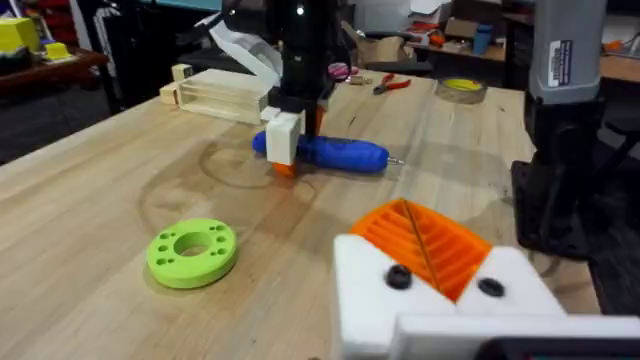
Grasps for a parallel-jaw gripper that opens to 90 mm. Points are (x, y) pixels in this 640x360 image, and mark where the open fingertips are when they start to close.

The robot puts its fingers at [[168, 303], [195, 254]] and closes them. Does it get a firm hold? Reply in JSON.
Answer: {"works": true}

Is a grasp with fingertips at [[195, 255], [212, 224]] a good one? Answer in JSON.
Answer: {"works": true}

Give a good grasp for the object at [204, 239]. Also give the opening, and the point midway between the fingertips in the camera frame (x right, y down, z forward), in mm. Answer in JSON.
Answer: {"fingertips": [[177, 305], [196, 253]], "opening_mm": 66, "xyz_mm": [-127, 91, 357]}

